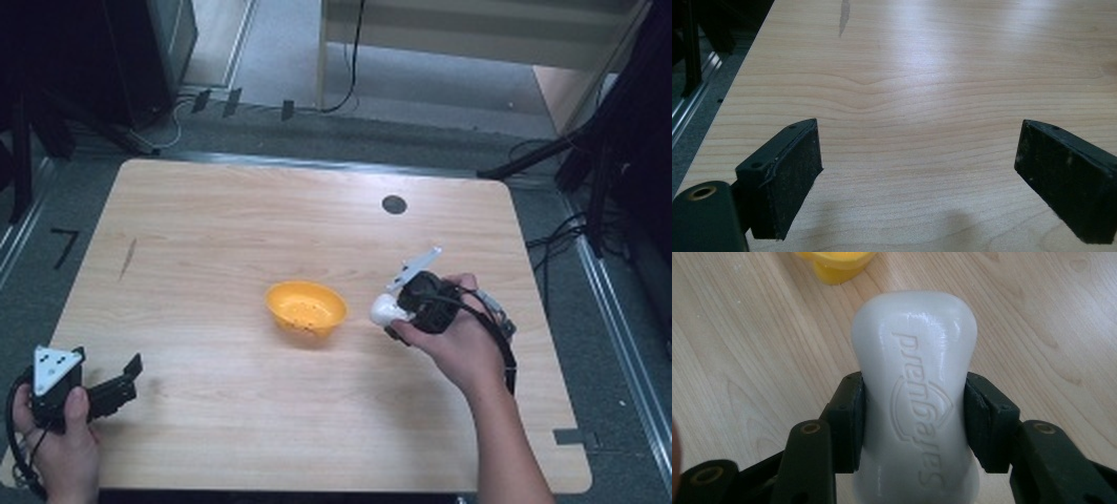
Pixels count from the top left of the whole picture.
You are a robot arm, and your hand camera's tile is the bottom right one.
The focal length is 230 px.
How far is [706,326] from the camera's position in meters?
0.164

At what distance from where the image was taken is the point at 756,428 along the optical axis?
6.19 inches

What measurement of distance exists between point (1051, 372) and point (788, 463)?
0.630 feet

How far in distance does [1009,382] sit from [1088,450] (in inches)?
3.06

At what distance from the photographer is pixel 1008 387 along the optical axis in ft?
0.564

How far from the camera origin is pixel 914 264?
17.9 centimetres

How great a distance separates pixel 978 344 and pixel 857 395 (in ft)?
0.424

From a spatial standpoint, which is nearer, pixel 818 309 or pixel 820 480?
pixel 820 480

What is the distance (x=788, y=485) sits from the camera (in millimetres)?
49

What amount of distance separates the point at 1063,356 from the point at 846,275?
0.581 ft

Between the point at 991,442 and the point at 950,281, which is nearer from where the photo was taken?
the point at 991,442

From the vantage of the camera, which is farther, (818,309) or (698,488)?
(818,309)

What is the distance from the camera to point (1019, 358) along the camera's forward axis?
17.5cm

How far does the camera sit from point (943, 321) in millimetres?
69

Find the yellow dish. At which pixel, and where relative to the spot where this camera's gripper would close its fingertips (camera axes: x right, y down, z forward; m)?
[835,264], offset (-0.041, -0.069, 0.013)

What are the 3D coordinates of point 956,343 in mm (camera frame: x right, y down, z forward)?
(19, -11, 71)

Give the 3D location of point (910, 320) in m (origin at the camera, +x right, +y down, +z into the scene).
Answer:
(0.005, -0.017, 0.068)

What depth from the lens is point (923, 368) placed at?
0.068 meters
